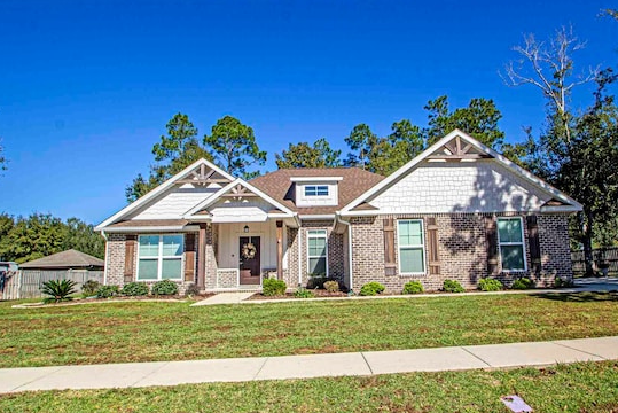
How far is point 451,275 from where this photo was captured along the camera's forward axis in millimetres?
14353

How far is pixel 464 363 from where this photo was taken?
202 inches

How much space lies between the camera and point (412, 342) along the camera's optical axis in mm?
6415

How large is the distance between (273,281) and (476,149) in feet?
29.4

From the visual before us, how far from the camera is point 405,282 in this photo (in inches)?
561

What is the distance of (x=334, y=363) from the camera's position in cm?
542

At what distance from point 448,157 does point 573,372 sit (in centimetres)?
1119

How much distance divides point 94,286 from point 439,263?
579 inches

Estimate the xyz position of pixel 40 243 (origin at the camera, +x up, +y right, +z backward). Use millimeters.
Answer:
(-4227, -30241, -47027)

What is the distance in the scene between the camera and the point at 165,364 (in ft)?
19.2

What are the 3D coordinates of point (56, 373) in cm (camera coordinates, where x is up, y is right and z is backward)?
(-227, -343, -563)

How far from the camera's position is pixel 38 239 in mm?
46917

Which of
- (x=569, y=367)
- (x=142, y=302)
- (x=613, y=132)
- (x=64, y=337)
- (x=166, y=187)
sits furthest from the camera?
(x=613, y=132)

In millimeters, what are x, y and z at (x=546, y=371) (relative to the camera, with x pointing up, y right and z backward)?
(-1946, 2809, -4669)

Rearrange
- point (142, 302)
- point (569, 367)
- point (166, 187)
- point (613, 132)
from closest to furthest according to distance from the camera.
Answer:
point (569, 367)
point (142, 302)
point (166, 187)
point (613, 132)

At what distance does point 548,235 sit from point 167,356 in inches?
541

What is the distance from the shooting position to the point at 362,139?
135 ft

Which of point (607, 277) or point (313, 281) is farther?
point (607, 277)

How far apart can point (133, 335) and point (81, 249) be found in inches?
1905

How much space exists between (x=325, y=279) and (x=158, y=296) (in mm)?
6443

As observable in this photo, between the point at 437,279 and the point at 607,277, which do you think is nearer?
the point at 437,279

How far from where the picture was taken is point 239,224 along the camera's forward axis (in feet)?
57.7
